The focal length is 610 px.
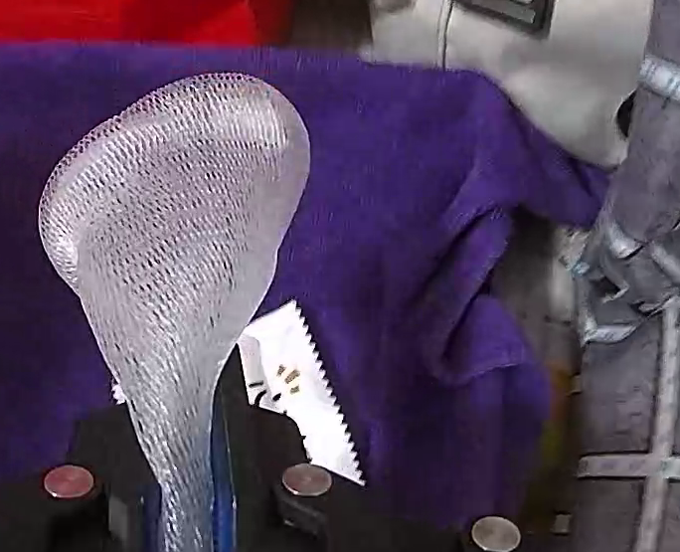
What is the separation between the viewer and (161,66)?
20.5 centimetres

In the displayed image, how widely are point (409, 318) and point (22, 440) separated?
12.4 centimetres

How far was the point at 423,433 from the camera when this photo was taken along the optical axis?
0.160 m

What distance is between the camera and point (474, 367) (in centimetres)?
15.2

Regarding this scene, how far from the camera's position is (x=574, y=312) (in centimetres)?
19.5

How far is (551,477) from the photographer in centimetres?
16.3

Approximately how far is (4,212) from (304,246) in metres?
0.120

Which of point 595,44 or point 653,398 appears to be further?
point 595,44

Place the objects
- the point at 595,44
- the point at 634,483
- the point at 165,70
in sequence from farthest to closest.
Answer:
the point at 165,70
the point at 595,44
the point at 634,483

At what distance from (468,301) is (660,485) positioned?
2.86 inches

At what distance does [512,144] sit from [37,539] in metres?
0.161

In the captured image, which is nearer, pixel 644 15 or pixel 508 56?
pixel 644 15

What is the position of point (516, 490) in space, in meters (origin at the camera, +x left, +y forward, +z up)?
(-0.046, 0.143, -0.053)

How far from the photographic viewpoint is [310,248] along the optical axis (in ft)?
0.649

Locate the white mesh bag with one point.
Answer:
(178, 215)

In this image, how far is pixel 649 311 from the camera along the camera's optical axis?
0.152 meters

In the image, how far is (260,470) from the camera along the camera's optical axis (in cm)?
8.6

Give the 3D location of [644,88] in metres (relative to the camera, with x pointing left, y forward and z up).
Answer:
(-0.074, 0.127, 0.040)
